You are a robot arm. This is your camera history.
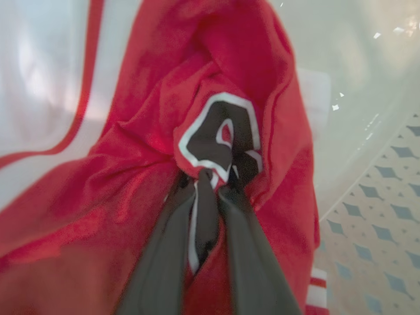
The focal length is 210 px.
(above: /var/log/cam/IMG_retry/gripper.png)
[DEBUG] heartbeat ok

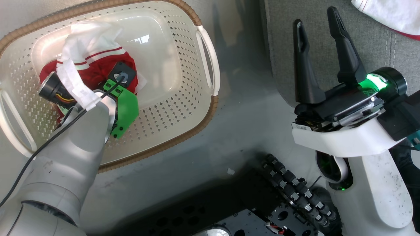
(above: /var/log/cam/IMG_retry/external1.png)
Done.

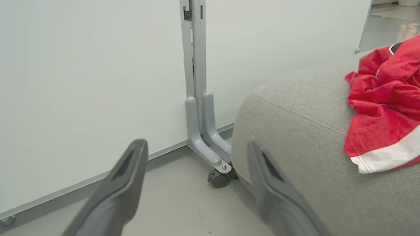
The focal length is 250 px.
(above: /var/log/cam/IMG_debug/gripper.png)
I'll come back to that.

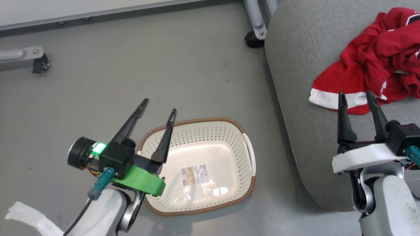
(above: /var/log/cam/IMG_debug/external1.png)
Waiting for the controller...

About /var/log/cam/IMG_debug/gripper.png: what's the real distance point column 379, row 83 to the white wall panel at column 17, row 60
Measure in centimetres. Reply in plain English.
Around 74.5 cm.
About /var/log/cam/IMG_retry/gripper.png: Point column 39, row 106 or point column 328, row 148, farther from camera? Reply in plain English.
That's point column 328, row 148.
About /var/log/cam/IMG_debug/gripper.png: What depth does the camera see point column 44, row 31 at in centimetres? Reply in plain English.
It's roughly 56.1 cm from the lens.
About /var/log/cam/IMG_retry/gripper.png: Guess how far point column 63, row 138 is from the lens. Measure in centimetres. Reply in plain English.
It's roughly 13.7 cm from the lens.
